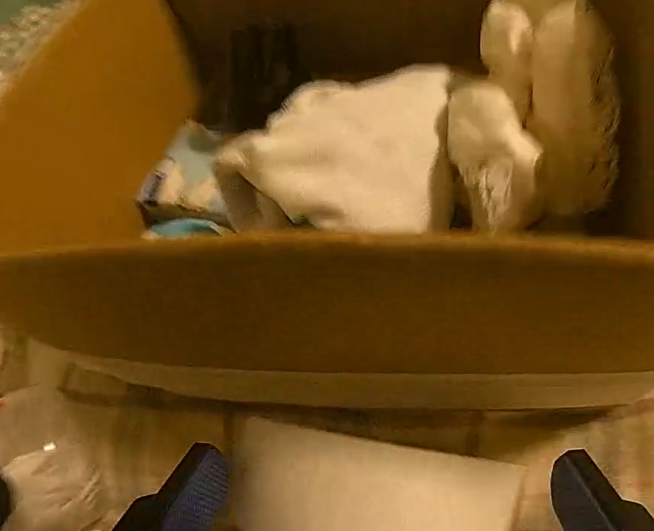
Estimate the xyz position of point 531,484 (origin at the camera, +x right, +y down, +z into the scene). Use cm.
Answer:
(6.3, 6.7, 12.1)

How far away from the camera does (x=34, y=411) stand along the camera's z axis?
0.182m

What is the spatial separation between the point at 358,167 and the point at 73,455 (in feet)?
0.530

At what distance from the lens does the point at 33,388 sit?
0.189 meters

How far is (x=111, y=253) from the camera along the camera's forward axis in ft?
0.227

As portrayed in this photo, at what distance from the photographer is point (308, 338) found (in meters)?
0.087

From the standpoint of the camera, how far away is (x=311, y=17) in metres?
0.207

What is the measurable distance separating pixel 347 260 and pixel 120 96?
173mm

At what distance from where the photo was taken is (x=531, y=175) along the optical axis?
0.124 m

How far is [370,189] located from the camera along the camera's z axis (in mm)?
119

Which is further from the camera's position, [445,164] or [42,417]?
[42,417]

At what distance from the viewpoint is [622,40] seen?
12.0 centimetres

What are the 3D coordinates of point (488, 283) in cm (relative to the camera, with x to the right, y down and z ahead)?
(2.2, 0.2, 6.1)

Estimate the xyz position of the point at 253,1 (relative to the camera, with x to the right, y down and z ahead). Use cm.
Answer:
(-4.0, -13.2, 20.2)

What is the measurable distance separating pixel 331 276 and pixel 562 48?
113 mm

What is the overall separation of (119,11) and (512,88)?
17.0 centimetres

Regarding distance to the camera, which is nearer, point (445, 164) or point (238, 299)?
point (238, 299)

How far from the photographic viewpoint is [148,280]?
0.075m

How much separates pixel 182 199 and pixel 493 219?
13.0cm

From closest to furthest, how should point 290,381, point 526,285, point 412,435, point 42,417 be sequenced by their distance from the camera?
1. point 526,285
2. point 290,381
3. point 412,435
4. point 42,417

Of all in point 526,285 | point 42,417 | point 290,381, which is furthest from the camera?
point 42,417

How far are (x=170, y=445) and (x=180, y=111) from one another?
162mm

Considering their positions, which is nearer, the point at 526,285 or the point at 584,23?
the point at 526,285
